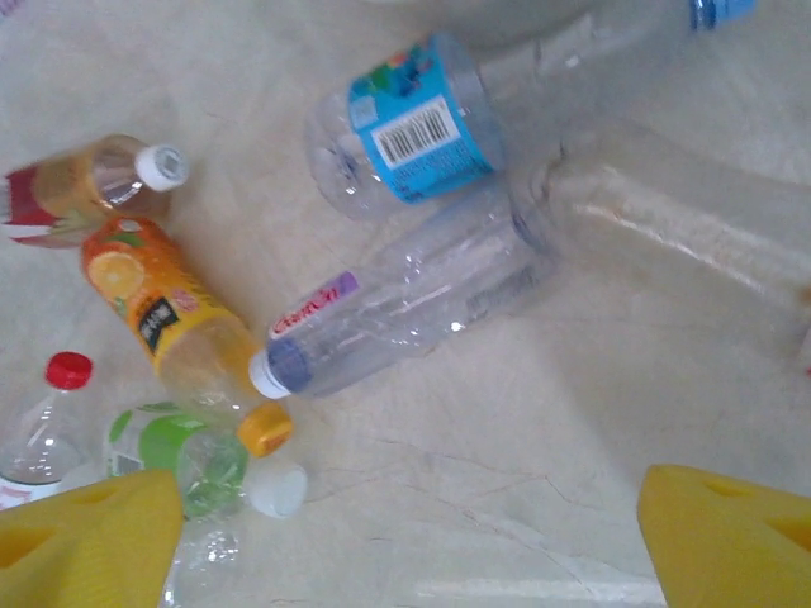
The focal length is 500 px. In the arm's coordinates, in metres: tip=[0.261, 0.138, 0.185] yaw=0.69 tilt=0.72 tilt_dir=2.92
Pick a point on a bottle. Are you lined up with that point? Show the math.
Bottle: at (60, 196)
Going straight down, the gripper lands at: (573, 404)
Gap right in the picture: about -0.348 m
Gap up in the picture: about 0.143 m
Picture right, in the arm's axes = (cos(yaw), sin(yaw)) = (cos(0.69), sin(0.69)) = (0.771, 0.637)
Picture up, in the arm's axes = (-sin(yaw), cos(yaw)) = (-0.637, 0.771)
Move = gap right * picture right + gap up * picture up = -0.348 * (0.771, 0.637) + 0.143 * (-0.637, 0.771) = (-0.359, -0.111) m
New position = tip + move = (0.261, 0.138) + (-0.359, -0.111) = (-0.098, 0.027) m
Distance to move = sqrt((-0.359)^2 + (-0.111)^2) = 0.376 m
Lined up (within 0.02 m)? 0.376 >= 0.02, so no
